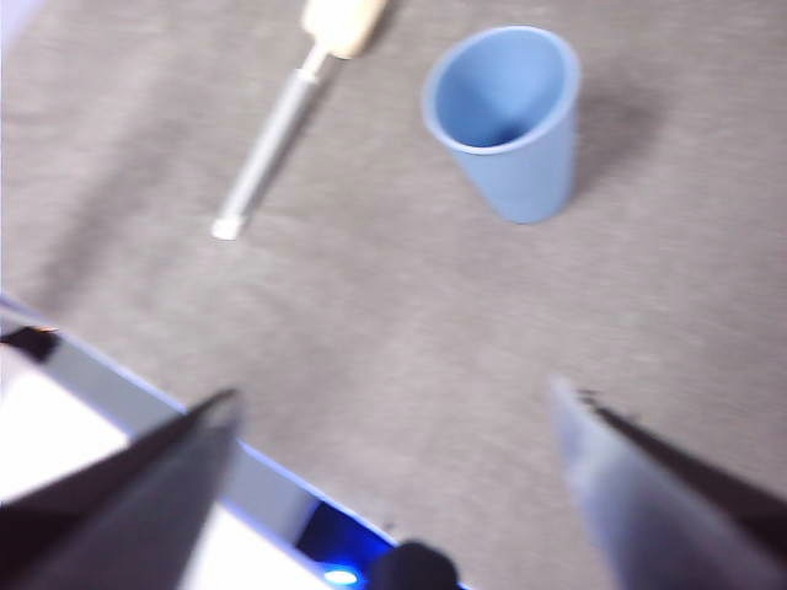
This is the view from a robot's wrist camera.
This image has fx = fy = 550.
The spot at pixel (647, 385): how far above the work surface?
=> 0.0 in.
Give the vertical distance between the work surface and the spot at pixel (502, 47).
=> 3.8 in.
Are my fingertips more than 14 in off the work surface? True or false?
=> False.
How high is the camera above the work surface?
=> 13.8 in.
